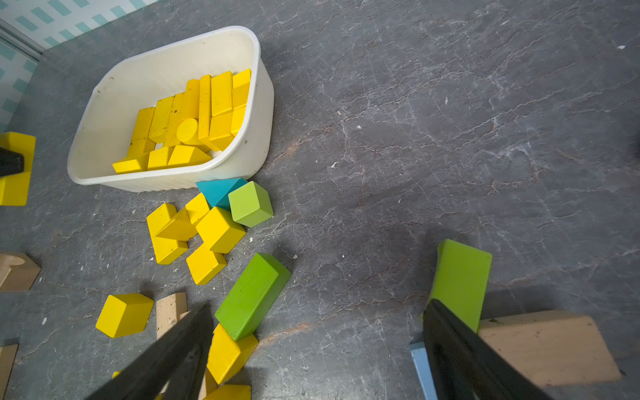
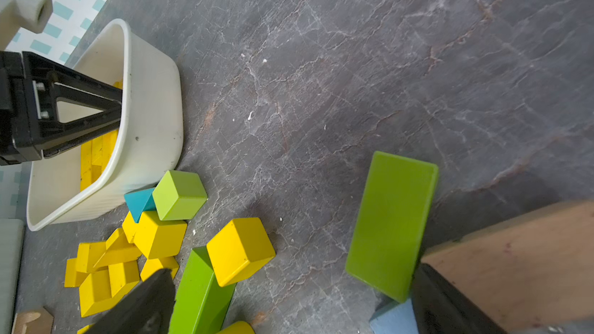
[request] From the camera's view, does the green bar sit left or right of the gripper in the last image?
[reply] Left.
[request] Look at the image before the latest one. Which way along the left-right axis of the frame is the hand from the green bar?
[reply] Left.
